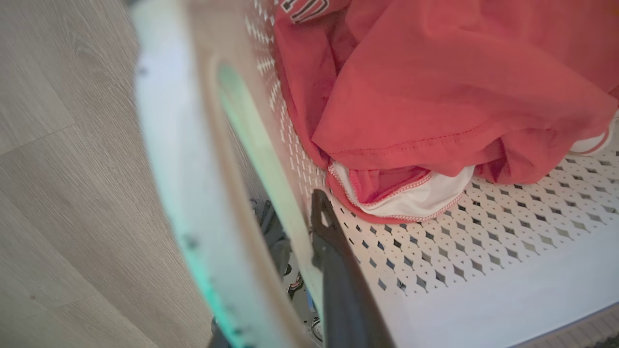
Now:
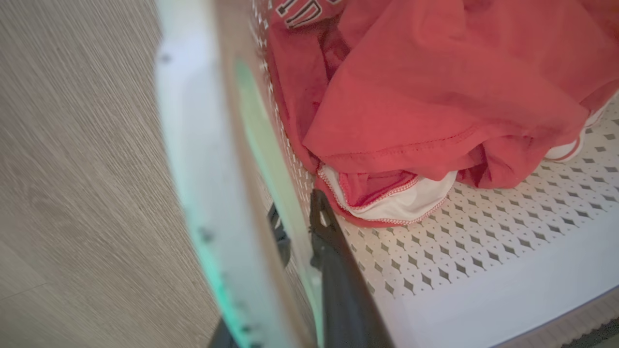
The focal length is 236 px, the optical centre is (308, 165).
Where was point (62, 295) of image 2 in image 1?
[86, 136]
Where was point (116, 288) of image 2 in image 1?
[127, 132]
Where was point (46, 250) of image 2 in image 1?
[80, 92]
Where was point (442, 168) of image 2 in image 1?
moved
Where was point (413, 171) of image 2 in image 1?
moved
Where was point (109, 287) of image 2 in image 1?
[122, 131]
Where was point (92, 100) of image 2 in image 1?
out of view
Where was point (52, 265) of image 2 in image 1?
[83, 107]
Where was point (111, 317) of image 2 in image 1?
[121, 161]
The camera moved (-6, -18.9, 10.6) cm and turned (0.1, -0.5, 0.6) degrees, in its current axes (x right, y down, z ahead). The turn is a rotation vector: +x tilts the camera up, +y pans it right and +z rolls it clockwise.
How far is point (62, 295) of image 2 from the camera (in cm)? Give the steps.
Same point in image 1: (86, 136)
Lens distortion: too large to triangulate
Depth ≈ 25.2 cm
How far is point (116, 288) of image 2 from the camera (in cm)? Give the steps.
Same point in image 1: (127, 132)
Lens distortion: too large to triangulate
Depth ≈ 26.0 cm
